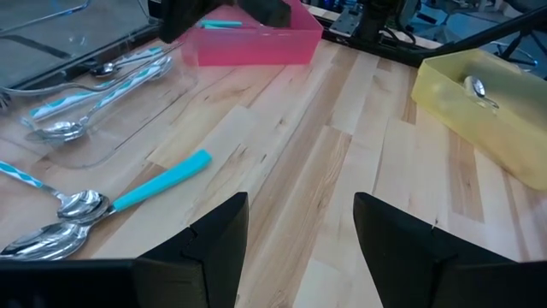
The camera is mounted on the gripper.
my fingertips and the teal handle at (x=189, y=168): how far apart? Roughly is fine.
roughly 22 cm

On which side, left or right, of the fingers is the yellow tray at (x=506, y=131)?
For the yellow tray at (x=506, y=131), it's right.

how much further forward from the gripper tips to the yellow tray at (x=506, y=131)
Roughly is fine.
27 cm forward.

